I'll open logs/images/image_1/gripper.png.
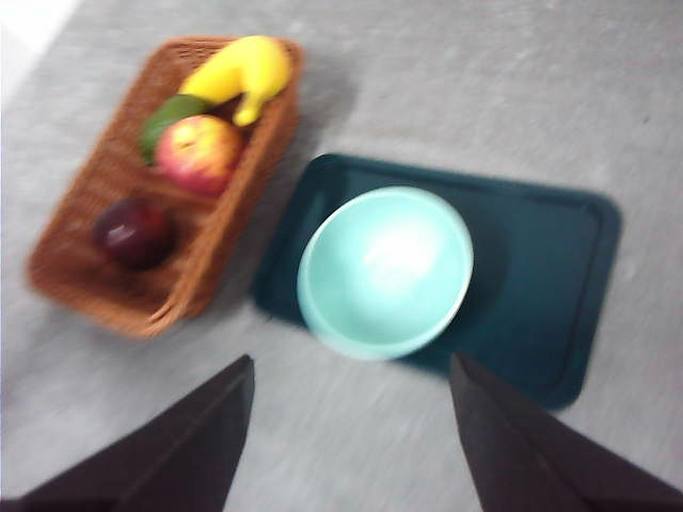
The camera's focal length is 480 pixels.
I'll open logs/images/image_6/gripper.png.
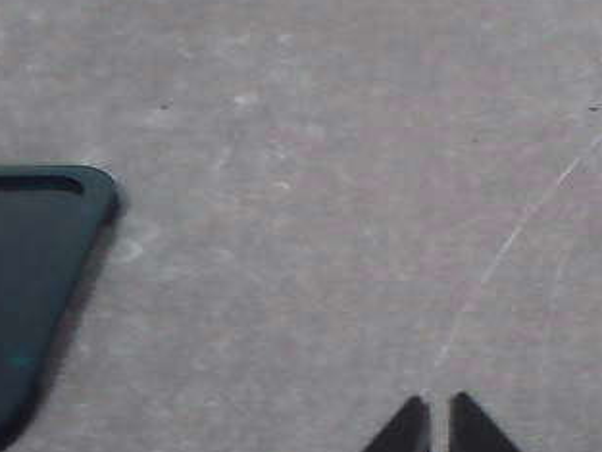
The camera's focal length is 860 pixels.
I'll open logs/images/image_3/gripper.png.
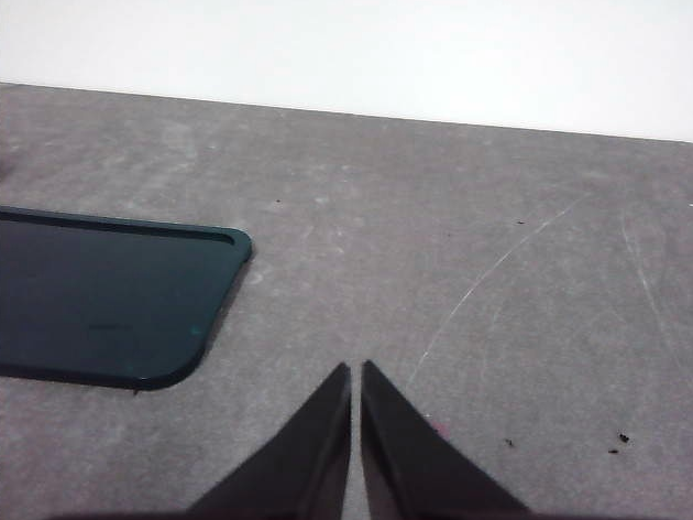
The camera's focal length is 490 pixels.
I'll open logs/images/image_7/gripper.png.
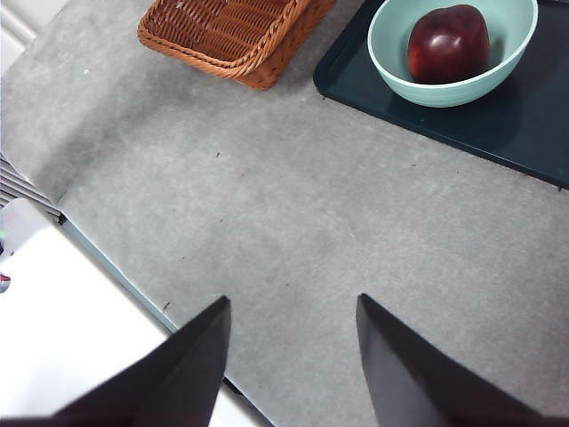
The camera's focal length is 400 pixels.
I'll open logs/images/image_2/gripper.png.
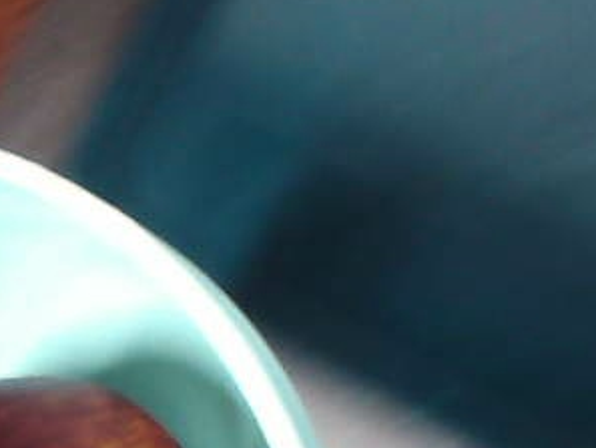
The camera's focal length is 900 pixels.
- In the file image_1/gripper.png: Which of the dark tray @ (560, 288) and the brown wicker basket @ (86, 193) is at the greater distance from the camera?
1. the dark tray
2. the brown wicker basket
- 2
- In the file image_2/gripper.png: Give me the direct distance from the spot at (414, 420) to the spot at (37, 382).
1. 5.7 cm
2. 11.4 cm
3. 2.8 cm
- 2
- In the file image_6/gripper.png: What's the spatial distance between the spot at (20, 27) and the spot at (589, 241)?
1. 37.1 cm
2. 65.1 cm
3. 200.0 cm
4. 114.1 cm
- 1
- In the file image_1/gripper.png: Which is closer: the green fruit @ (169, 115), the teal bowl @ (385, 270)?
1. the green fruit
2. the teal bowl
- 2
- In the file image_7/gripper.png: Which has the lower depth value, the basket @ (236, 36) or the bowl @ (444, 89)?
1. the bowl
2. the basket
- 1
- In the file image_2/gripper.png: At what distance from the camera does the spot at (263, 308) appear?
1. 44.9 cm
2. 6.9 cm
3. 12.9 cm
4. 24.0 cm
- 4
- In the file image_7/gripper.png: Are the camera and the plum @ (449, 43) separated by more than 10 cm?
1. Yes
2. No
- 1
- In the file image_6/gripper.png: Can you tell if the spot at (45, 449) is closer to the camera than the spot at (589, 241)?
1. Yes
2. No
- 1
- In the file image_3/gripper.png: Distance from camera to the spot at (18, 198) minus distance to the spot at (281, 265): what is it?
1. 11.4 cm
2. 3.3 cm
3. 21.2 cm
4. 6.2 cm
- 4
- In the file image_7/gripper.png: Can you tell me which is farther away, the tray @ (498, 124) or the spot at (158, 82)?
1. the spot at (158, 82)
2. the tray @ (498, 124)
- 1
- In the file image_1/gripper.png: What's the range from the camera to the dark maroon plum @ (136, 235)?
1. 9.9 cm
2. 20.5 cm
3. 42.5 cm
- 3
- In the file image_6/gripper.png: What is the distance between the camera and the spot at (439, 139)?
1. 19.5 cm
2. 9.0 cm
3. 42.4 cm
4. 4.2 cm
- 3
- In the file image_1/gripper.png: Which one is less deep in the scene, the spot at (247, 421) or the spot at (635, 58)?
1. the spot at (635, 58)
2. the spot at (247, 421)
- 2
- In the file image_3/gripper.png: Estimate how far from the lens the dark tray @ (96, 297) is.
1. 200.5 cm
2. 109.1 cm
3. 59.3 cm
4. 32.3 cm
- 4
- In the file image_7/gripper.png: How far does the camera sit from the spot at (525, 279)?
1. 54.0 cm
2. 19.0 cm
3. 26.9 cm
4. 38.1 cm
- 3
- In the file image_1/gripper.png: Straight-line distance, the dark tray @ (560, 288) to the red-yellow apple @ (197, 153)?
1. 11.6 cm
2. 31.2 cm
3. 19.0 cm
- 2
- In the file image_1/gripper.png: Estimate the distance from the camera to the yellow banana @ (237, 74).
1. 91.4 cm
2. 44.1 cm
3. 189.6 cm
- 2
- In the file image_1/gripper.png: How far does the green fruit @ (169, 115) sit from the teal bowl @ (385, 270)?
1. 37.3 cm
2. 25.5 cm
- 2
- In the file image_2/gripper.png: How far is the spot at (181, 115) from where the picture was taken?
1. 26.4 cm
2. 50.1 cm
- 1
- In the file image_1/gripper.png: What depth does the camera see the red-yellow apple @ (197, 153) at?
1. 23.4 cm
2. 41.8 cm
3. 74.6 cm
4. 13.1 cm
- 2
